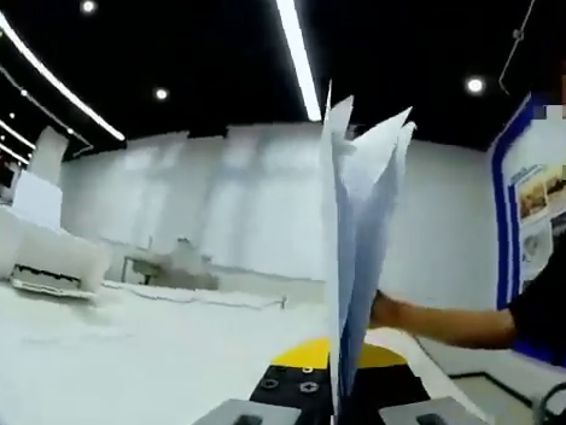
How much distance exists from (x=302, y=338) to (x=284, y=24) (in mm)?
1962

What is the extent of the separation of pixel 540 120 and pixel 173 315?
2.44m

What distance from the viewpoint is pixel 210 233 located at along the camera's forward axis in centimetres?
285.1

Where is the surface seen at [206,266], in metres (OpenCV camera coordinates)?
(-0.763, 0.512, 2.397)

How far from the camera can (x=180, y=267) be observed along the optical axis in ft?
7.61

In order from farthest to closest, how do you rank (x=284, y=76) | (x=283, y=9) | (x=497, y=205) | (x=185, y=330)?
(x=284, y=76)
(x=497, y=205)
(x=283, y=9)
(x=185, y=330)

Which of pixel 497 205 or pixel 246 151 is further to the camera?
pixel 246 151

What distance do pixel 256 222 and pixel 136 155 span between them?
107.08 inches

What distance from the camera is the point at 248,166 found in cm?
301.2

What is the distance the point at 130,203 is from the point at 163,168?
0.76 m

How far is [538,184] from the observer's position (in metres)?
1.12

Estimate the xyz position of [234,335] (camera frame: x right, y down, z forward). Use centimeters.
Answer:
(-13.5, 30.6, 58.9)

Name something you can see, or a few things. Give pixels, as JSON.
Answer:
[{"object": "white printer", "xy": [44, 261]}, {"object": "white table", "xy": [82, 379]}]

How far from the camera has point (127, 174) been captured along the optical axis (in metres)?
3.69

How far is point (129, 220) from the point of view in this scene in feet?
10.90

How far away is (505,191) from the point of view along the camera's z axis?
5.466 ft

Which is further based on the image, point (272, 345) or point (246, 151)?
point (246, 151)

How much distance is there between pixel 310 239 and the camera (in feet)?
8.23
